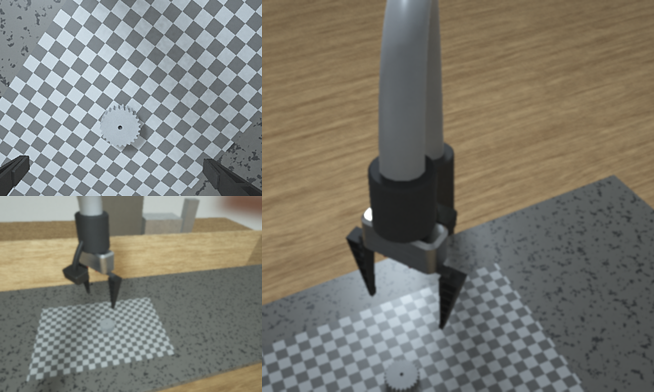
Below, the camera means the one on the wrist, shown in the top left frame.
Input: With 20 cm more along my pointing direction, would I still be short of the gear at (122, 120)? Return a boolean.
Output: False
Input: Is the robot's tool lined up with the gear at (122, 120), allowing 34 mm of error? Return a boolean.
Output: True
